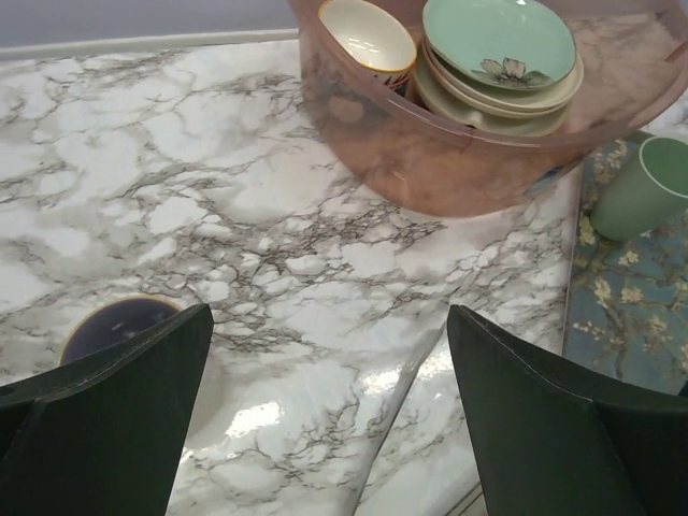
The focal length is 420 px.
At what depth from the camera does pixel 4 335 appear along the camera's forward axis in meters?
0.36

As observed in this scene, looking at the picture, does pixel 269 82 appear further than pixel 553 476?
Yes

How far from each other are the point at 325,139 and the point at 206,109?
0.486 ft

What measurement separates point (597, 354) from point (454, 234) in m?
0.19

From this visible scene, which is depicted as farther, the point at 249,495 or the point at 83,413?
the point at 249,495

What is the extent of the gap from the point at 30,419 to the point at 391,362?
35.3 cm

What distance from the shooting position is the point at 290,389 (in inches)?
14.78

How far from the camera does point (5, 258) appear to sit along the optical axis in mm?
390

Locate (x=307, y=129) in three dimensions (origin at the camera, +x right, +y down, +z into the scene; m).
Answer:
(-0.047, -0.162, 0.510)

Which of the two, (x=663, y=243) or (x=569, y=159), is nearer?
(x=569, y=159)

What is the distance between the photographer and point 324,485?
0.35m

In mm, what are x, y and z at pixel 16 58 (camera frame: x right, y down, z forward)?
(-392, -243, 495)

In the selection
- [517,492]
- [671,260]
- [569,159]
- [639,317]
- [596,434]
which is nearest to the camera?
[596,434]

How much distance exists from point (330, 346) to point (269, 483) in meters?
0.12

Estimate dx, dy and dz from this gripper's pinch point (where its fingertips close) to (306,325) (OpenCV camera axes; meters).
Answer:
(-0.032, 0.041, 0.254)

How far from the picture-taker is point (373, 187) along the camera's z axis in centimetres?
47.1

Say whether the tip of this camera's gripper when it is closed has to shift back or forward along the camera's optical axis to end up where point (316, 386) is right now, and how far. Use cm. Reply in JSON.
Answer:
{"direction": "forward", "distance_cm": 23.1}

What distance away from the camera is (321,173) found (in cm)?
48.4

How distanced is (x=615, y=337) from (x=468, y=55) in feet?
1.19

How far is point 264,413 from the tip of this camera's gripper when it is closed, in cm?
25.0

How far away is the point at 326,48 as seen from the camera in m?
0.35

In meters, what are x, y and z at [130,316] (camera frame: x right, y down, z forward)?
(-0.144, 0.036, 0.279)

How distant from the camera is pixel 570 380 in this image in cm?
8.1

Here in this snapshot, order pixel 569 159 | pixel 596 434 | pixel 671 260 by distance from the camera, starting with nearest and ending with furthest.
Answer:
pixel 596 434 < pixel 569 159 < pixel 671 260

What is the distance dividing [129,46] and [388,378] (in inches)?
20.38

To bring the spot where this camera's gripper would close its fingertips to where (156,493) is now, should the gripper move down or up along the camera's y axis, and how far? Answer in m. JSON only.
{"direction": "down", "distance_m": 0.041}

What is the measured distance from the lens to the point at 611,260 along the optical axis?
18.91 inches
